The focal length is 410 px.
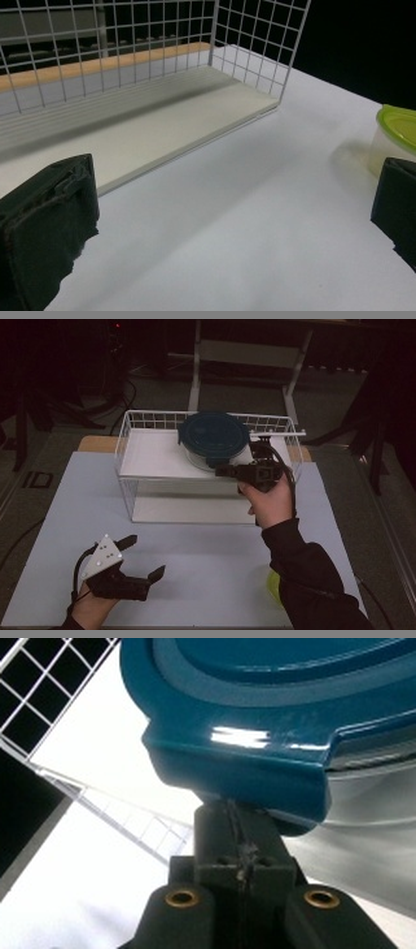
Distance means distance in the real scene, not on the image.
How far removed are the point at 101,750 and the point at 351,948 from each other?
0.659 feet

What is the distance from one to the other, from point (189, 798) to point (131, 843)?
0.986 ft

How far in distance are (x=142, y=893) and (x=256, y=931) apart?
355 millimetres

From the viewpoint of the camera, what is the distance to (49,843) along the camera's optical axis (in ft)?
1.765

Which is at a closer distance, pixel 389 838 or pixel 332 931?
pixel 332 931

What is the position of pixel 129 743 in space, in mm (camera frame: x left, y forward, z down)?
(44, 227, -28)

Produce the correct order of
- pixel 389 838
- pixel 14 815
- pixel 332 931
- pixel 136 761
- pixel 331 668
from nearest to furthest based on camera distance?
pixel 332 931 < pixel 331 668 < pixel 136 761 < pixel 389 838 < pixel 14 815

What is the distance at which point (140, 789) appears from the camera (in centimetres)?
20.0

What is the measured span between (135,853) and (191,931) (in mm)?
403

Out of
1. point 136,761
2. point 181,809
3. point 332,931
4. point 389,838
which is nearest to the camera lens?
point 332,931

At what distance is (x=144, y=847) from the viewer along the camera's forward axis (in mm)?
370

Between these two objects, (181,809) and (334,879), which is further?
(334,879)

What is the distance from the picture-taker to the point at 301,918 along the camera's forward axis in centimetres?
6.7

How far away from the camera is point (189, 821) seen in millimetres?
174

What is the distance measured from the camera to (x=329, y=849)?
337mm

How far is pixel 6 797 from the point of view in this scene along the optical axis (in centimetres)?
72.1

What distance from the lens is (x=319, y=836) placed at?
1.136ft

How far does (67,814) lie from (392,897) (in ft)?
1.379

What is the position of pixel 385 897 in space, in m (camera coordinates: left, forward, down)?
(-0.129, 0.297, 0.076)

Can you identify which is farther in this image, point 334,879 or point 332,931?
point 334,879

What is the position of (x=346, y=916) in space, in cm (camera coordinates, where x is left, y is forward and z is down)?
(-2.3, 6.7, 2.1)

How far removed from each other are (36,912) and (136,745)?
352 millimetres

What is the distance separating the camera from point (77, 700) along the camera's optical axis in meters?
0.285
